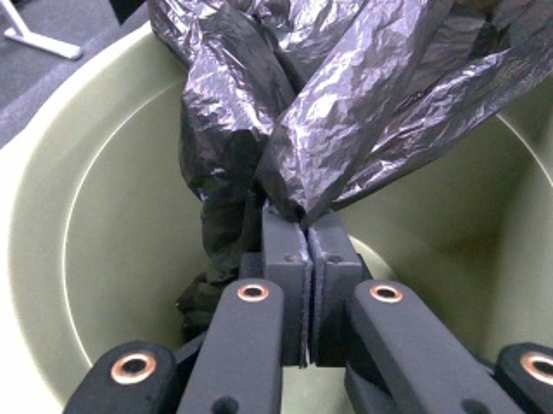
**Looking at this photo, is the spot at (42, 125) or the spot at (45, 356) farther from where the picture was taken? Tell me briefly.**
the spot at (42, 125)

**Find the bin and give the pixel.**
(95, 214)

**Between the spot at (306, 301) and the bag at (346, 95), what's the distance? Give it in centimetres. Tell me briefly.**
Roughly 4.9 cm in a straight line.

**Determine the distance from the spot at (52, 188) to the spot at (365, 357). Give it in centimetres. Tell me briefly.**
The distance is about 14.0 cm.

